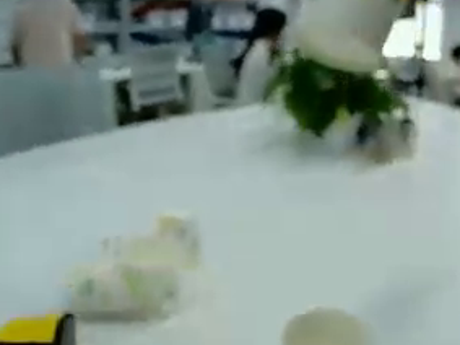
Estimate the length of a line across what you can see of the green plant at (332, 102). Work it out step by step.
True size ≈ 32.8 cm
Edges: (270, 84), (384, 117)
Apparent size = sqrt((384 - 270)^2 + (117 - 84)^2) = 119 px
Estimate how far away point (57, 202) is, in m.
0.63
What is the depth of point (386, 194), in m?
0.72
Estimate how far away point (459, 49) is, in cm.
342.0
